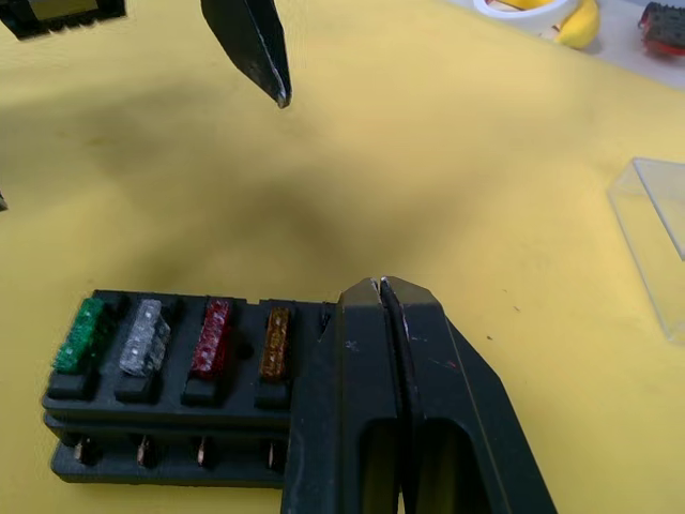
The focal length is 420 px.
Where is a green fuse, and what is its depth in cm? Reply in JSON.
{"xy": [89, 331], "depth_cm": 10.6}
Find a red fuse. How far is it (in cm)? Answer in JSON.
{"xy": [210, 350], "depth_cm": 10.7}
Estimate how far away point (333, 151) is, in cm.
22.8
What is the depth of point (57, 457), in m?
0.108
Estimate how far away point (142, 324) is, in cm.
10.9
